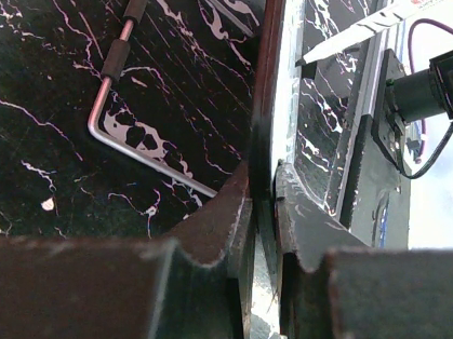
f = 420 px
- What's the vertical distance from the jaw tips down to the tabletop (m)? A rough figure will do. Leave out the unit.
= 0.11
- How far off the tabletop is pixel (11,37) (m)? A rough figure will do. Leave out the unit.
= 0.00
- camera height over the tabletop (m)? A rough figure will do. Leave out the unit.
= 0.20
